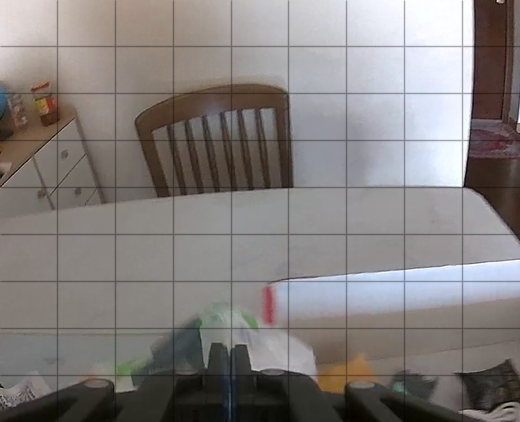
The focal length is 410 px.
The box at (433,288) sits 13 inches from the camera.
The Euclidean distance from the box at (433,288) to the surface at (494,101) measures 118 inches.
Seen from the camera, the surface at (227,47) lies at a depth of 45 inches.
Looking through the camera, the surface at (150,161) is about 46 inches away.
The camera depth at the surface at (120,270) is 21 inches.
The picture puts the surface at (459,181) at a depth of 52 inches.
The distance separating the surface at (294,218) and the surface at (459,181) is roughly 39 inches.
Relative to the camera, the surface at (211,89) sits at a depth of 45 inches.
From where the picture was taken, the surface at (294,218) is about 23 inches away.
